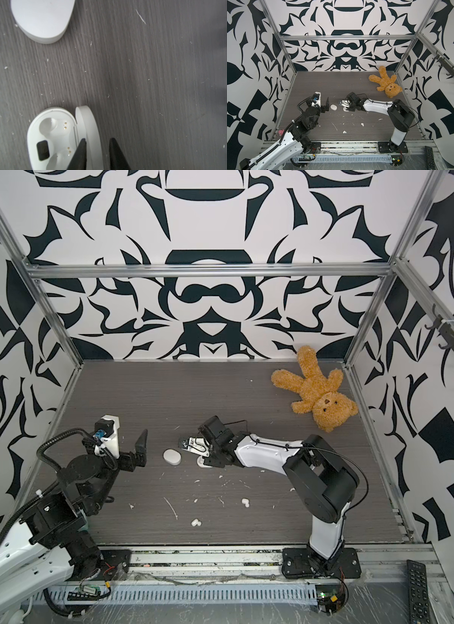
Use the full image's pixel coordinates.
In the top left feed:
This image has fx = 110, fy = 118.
Input: What's the straight-line gap from fingertip to the open charging case at (50,139)?
Output: 0.040 metres, roughly.
